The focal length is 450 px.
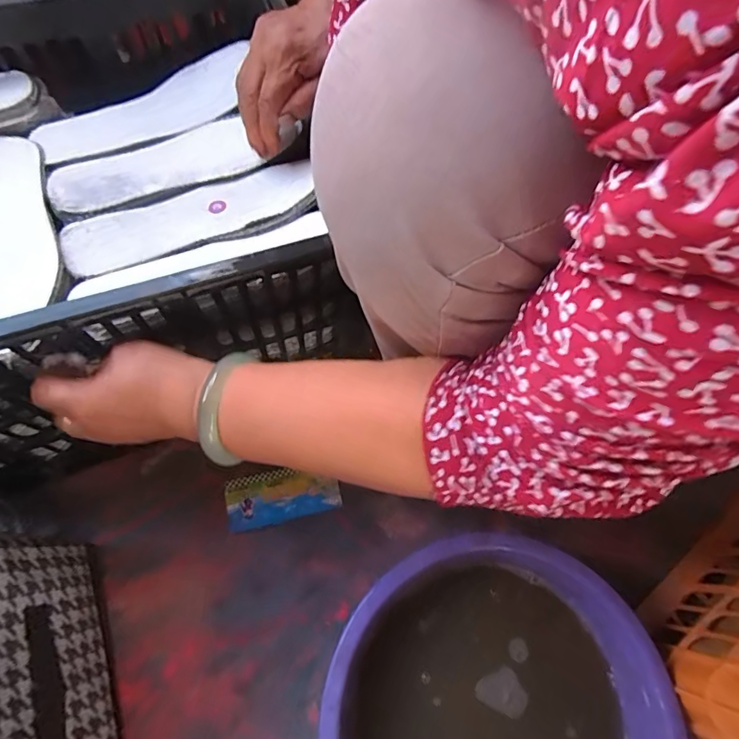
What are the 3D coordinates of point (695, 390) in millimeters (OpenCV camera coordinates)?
(97, 6, 135)

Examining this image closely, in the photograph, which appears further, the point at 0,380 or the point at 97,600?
the point at 97,600

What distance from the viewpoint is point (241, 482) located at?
1.694 feet

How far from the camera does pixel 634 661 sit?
394 millimetres

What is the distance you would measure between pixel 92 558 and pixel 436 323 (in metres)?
0.473

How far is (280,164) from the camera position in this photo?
0.412 m

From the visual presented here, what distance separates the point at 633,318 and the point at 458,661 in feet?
1.301

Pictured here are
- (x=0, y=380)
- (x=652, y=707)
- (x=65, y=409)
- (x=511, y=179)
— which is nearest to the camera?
(x=511, y=179)

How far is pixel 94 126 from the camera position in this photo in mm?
431

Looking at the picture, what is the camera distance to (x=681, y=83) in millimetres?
93

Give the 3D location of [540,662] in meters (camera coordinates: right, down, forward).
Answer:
(0.156, 0.268, 0.413)

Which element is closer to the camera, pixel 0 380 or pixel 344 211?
pixel 344 211

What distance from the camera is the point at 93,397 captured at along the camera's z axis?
11.28 inches

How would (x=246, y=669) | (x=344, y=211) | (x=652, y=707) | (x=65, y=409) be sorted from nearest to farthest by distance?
1. (x=344, y=211)
2. (x=65, y=409)
3. (x=652, y=707)
4. (x=246, y=669)

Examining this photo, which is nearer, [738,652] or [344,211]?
[344,211]

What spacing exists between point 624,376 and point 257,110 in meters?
0.357

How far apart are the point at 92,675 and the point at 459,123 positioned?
0.529 meters

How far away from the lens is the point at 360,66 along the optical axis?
15.8cm

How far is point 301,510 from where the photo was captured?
0.511 metres

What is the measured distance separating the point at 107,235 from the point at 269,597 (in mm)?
386

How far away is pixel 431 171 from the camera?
0.505ft

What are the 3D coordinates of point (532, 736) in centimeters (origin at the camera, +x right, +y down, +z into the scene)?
(14.3, 32.1, 39.5)

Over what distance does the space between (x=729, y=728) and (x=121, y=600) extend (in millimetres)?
538
